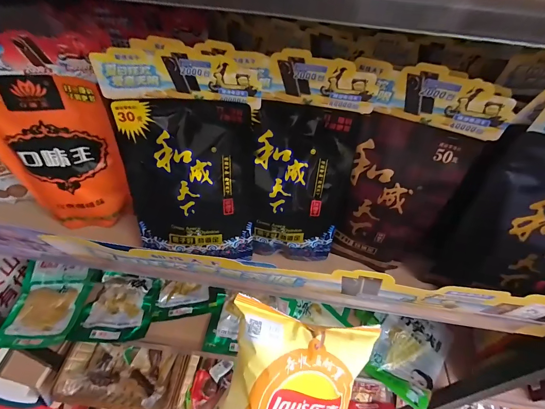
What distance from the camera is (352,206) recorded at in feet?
1.187

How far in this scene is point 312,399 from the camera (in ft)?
0.922

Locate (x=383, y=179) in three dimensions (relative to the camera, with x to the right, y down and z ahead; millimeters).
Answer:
(121, -28, 322)

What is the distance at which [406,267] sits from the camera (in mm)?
402

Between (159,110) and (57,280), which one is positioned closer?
(159,110)

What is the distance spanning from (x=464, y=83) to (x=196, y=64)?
0.776ft

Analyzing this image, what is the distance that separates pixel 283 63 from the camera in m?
0.266

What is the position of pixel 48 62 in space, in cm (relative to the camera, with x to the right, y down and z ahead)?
(-22.2, -14.1, 29.2)

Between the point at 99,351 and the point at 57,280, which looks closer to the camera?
the point at 57,280

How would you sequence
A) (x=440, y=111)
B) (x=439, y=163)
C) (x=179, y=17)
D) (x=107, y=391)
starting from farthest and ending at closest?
(x=107, y=391)
(x=179, y=17)
(x=439, y=163)
(x=440, y=111)

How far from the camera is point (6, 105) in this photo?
306mm

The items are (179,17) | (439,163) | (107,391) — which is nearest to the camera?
(439,163)

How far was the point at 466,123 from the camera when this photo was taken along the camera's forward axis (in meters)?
0.267

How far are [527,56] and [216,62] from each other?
0.287m

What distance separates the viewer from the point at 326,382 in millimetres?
287

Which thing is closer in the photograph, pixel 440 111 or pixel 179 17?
pixel 440 111

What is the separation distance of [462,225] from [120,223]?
1.476 feet

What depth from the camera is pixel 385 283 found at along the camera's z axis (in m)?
0.318

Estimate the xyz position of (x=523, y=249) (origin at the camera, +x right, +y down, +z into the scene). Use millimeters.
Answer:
(266, 47, 313)

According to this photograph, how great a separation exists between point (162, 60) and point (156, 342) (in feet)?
1.947

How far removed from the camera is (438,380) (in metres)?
0.629

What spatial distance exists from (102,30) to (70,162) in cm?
15.6

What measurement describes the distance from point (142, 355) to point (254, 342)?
2.594 ft
